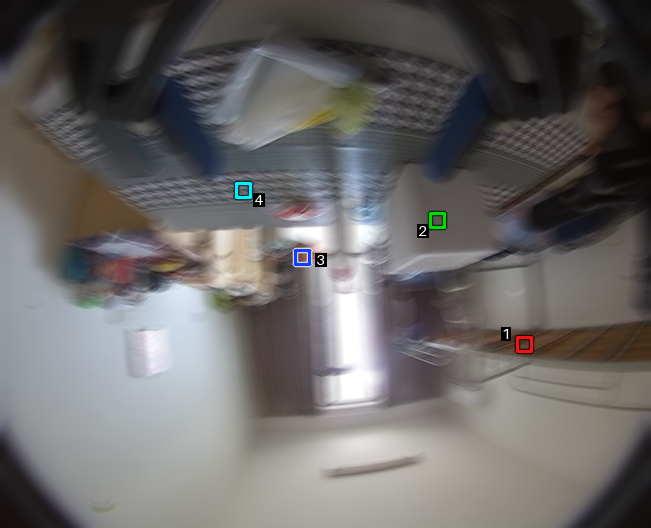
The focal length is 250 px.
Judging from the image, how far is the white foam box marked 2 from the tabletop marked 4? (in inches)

13.9in.

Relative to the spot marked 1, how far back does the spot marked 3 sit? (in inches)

89.2in.

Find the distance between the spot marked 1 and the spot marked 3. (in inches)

123.9in.

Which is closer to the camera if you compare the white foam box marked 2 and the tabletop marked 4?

The white foam box.

